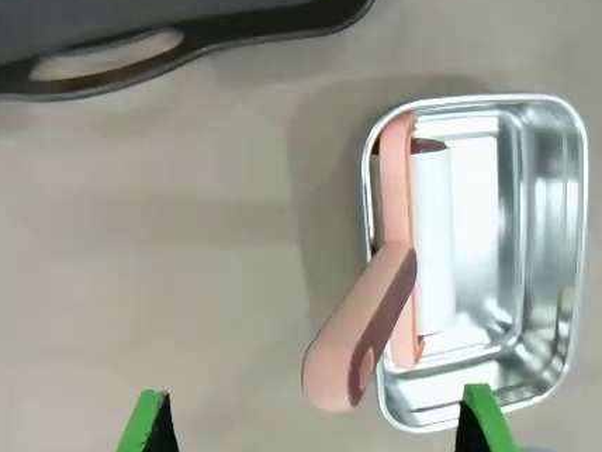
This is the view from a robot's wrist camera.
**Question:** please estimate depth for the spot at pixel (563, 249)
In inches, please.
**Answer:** 10.8 inches

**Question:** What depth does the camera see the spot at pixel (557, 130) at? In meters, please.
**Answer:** 0.259 meters

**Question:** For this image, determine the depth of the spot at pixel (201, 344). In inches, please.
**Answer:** 11.9 inches

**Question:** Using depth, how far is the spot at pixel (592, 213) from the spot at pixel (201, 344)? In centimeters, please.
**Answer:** 28.0 centimeters

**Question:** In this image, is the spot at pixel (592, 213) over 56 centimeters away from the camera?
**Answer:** no

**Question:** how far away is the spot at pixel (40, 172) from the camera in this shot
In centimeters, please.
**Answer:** 26.4 centimeters

